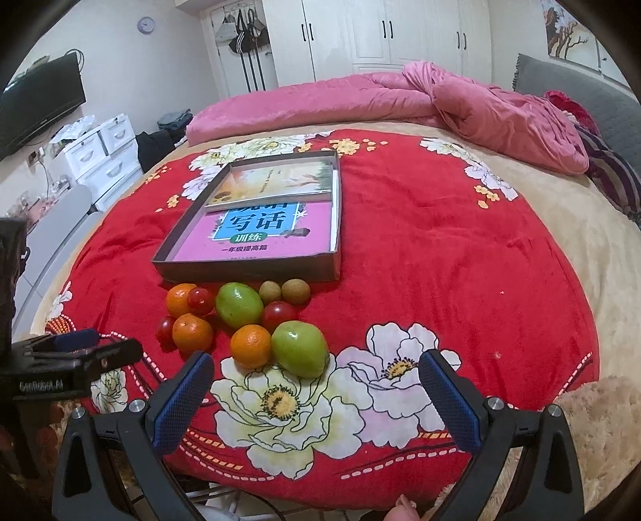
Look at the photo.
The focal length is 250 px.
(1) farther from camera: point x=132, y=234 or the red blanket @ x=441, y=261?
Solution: point x=132, y=234
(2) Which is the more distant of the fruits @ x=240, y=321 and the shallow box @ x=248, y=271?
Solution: shallow box
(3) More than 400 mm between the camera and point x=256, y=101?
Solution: yes
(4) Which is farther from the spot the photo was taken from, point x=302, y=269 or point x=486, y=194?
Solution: point x=486, y=194
